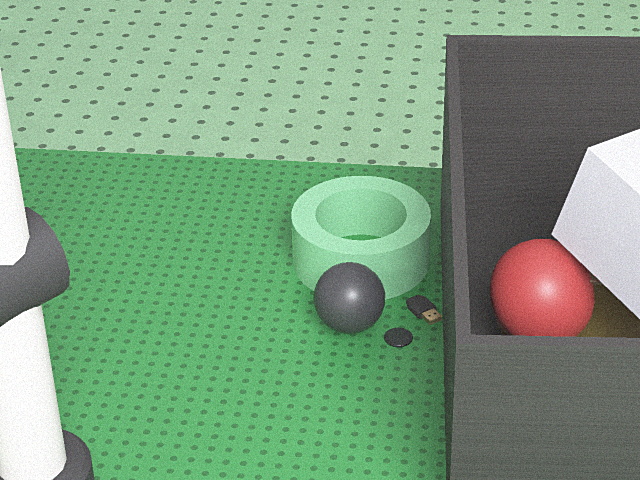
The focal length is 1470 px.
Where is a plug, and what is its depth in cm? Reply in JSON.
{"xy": [423, 309], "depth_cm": 117.6}
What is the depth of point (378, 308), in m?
1.140
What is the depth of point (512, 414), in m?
0.916
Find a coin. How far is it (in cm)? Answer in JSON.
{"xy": [398, 337], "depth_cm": 115.6}
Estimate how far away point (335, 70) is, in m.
3.095
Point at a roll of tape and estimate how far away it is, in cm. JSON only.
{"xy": [362, 217], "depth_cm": 126.4}
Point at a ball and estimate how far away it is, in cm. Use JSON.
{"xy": [349, 298], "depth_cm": 112.7}
